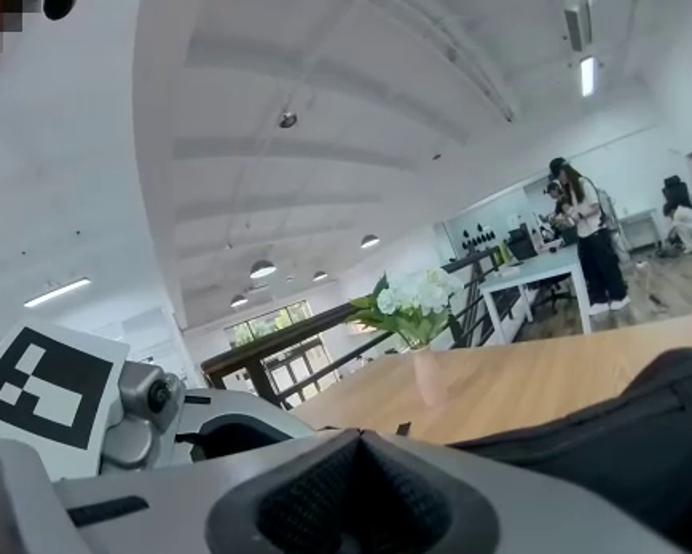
Q1. Which is farther from the spot the photo was taken from, the spot at pixel column 546, row 344 or the spot at pixel column 262, row 192?
A1. The spot at pixel column 262, row 192.

Q2. Give me the depth of the spot at pixel column 408, row 364. In cm, please. Roughly is fine.
A2. 73 cm.

Q3. From where the camera stands, is the spot at pixel column 195, row 249 or the spot at pixel column 460, row 112 closer?
A3. The spot at pixel column 460, row 112.

Q4. Work out whether the spot at pixel column 279, row 123 or the spot at pixel column 239, row 181 is the more distant one.
A4. The spot at pixel column 239, row 181.

